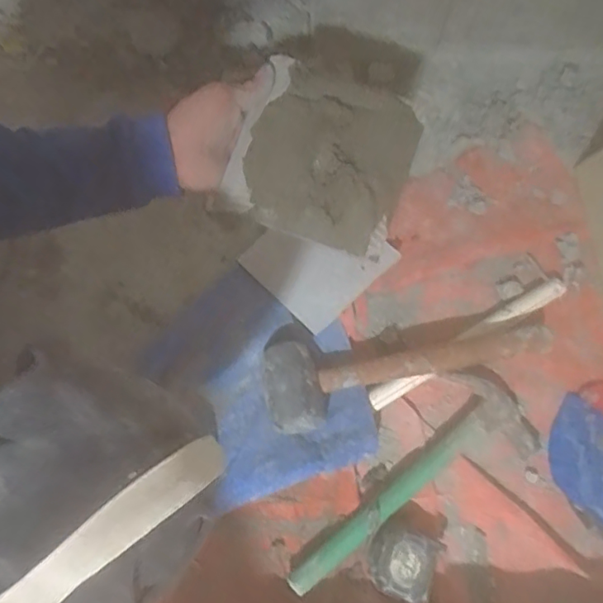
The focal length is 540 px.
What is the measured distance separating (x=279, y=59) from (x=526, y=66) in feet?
1.712

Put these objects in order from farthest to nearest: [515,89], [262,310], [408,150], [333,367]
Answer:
[515,89] > [262,310] > [333,367] > [408,150]

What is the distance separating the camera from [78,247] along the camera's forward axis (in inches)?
28.41

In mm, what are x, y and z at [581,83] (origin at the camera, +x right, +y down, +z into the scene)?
(411, -320, 795)

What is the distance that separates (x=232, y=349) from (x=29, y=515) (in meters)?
0.470

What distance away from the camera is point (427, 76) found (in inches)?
31.18

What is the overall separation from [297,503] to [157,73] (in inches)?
25.57

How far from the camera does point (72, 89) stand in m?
0.798

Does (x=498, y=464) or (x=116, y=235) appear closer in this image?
(x=498, y=464)

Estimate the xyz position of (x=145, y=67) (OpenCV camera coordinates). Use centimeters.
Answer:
(-23.8, -35.8, 82.8)

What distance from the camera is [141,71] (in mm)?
826

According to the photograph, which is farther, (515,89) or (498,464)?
(515,89)

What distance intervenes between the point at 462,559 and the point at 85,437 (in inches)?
20.17

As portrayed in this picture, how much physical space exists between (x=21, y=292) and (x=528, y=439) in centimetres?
63.1

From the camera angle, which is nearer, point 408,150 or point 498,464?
point 408,150

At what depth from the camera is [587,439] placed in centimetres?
62.6

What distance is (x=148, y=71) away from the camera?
82.7 cm

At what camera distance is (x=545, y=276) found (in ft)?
2.265

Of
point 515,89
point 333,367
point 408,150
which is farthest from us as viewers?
point 515,89

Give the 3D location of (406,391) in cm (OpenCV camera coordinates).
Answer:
(12.1, 10.3, 62.2)

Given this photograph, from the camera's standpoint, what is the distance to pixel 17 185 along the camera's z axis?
0.404 metres

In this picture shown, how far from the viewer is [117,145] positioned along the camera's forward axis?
1.394 ft

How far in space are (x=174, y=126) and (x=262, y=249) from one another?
293 mm
